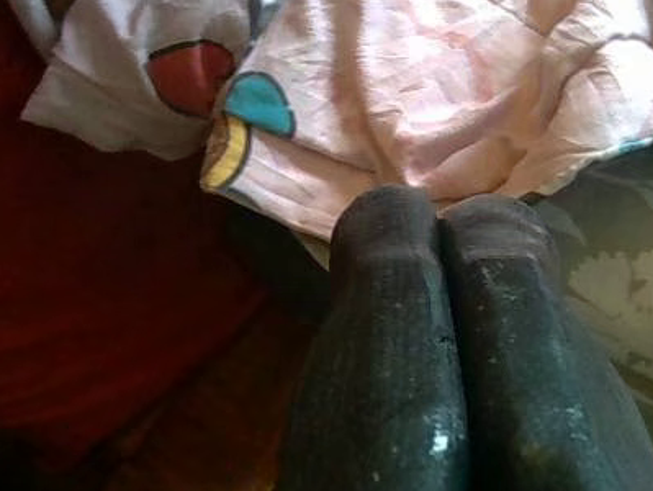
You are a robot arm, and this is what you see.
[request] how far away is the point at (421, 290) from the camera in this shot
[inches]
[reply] 2.6
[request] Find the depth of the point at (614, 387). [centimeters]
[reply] 6.0
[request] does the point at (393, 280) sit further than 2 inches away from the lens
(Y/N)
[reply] Y
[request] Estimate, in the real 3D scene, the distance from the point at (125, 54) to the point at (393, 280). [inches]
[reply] 15.8
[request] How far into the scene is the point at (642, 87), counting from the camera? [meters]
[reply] 0.318
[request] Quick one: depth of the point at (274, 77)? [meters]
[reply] 0.408
